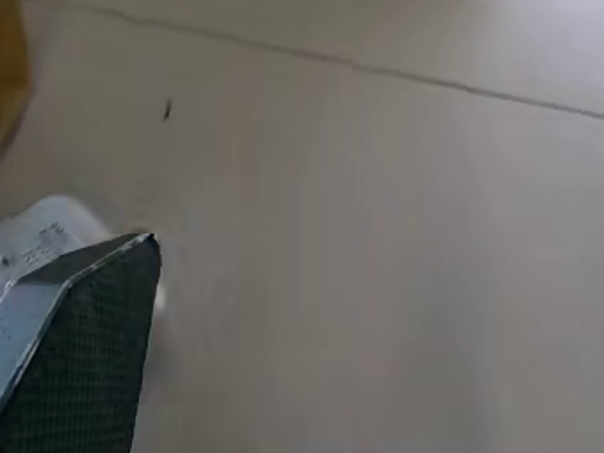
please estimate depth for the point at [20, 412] About 2.5 inches.
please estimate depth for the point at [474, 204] About 8.2 inches.
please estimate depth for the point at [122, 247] About 3.6 inches.
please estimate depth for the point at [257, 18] About 9.4 inches.
